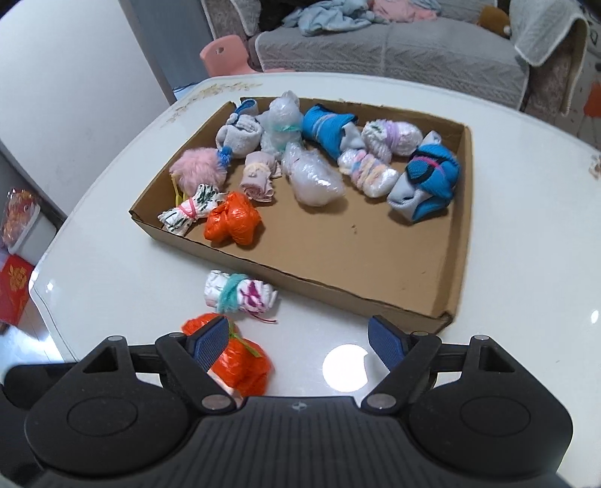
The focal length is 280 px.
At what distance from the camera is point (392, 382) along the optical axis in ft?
0.204

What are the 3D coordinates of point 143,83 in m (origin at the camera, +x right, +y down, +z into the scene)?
(-0.792, -0.882, 1.042)

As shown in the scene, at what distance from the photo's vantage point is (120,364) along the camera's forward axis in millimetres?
62

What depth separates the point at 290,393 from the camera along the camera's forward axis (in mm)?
187

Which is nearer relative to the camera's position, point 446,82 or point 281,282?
point 281,282

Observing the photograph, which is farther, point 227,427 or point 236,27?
point 236,27

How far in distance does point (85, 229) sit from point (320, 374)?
0.422 metres

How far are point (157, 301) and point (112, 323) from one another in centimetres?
6.9

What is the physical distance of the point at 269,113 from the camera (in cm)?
27.1

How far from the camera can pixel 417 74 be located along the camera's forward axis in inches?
31.35

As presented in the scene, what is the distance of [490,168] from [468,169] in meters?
0.101

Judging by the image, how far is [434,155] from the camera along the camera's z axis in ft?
0.705

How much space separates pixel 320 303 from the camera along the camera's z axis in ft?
0.718

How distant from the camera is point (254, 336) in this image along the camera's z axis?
215mm

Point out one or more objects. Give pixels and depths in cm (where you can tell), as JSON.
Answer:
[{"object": "grey sofa", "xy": [413, 41], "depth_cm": 71.4}, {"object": "shallow cardboard tray", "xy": [456, 263], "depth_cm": 16.2}, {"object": "pink chair", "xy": [225, 56], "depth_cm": 90.5}, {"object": "red box", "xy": [12, 289]}, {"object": "white table", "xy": [526, 225], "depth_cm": 21.0}]

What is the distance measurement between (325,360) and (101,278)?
290 mm

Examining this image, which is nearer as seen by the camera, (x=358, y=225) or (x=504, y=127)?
(x=358, y=225)

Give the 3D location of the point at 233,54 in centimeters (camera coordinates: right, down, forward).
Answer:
(-28.2, -86.6, 93.3)
